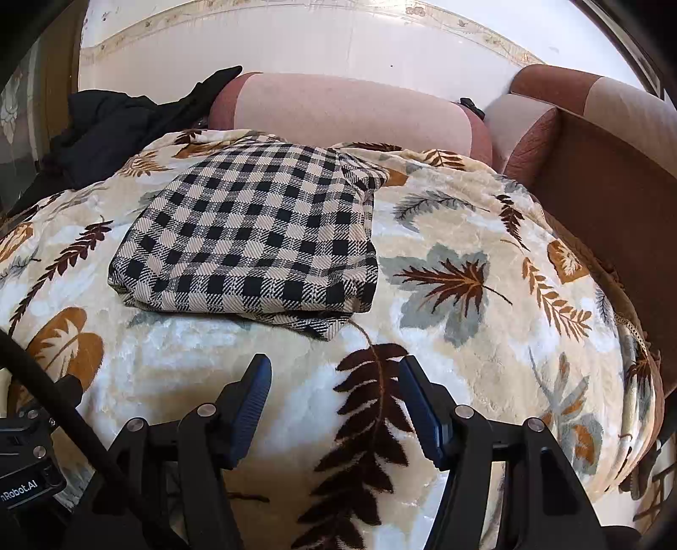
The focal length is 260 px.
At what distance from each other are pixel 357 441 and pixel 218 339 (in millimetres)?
115

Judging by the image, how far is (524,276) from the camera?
0.854ft

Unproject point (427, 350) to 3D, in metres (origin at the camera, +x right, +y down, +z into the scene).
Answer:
(0.072, 0.046, 0.186)

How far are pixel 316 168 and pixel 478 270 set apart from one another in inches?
8.54

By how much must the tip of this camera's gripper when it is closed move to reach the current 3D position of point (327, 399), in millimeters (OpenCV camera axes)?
(-5, 29, 19)

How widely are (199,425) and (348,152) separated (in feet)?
2.01

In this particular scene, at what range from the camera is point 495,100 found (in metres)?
0.65

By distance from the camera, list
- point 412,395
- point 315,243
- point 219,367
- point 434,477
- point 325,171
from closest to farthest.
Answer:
1. point 412,395
2. point 434,477
3. point 219,367
4. point 315,243
5. point 325,171

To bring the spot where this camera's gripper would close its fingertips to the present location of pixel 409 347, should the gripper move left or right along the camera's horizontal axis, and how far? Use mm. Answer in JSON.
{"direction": "right", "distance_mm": 57}

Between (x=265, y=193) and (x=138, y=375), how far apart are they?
0.18m

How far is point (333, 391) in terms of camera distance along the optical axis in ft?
0.50

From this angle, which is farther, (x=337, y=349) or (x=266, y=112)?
(x=266, y=112)

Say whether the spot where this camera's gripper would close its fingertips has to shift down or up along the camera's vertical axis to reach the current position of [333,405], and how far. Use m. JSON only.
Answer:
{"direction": "down", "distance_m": 0.033}

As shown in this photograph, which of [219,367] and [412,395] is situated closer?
[412,395]

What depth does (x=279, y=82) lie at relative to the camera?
515mm

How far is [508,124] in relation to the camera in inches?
22.21

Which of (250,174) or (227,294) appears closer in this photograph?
(227,294)

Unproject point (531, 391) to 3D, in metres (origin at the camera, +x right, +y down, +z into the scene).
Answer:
(0.163, 0.082, 0.155)

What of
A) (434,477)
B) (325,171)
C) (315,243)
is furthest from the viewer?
(325,171)

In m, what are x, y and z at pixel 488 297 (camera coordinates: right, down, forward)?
(0.162, 0.006, 0.237)

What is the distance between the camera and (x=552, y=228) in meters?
0.42

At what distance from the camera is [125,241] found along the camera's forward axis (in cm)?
15.6

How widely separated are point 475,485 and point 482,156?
2.633 ft

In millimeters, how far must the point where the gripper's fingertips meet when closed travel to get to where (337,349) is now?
47

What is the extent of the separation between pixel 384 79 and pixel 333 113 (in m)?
0.36

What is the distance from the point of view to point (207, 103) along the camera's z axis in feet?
1.68

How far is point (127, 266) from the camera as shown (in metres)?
0.15
